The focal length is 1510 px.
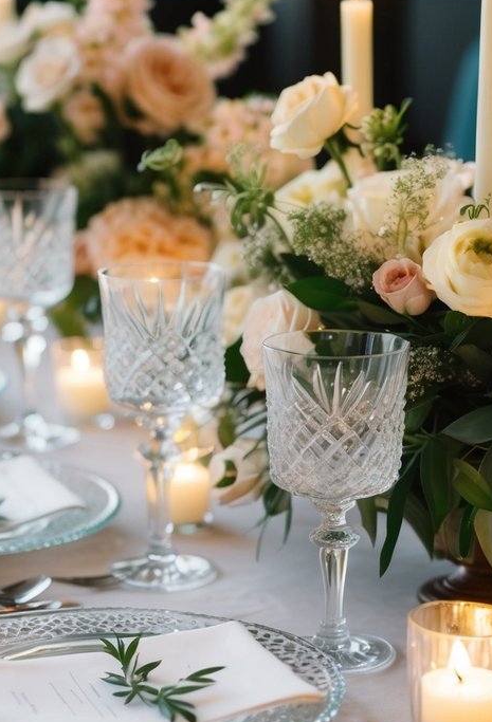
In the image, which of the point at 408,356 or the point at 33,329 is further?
the point at 33,329

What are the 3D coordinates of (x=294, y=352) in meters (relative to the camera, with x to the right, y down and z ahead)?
(0.03, -0.01, 1.04)

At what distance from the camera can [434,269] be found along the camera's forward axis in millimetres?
1107

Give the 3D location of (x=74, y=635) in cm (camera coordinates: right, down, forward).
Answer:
(-12, 19, 107)

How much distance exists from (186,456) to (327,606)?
0.36m

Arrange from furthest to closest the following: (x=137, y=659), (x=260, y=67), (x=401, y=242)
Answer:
(x=260, y=67), (x=401, y=242), (x=137, y=659)

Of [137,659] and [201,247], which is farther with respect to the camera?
[201,247]

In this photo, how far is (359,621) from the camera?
1187 millimetres

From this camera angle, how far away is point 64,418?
5.70ft

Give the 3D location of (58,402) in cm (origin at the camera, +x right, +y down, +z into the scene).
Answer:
(-22, 5, 176)

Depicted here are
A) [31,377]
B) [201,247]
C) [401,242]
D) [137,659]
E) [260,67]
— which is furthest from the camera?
[260,67]

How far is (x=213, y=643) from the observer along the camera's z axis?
102 cm

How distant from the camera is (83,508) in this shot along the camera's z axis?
4.46ft

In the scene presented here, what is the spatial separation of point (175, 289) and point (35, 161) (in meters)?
1.05

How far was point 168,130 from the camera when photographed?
2111mm

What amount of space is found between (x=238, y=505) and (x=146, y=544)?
0.14m

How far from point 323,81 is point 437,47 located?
199 inches

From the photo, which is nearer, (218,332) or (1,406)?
(218,332)

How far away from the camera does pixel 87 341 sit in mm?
1798

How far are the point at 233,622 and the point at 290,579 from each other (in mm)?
212

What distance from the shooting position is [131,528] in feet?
4.54

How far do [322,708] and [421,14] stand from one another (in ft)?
18.4

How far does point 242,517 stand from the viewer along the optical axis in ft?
4.72
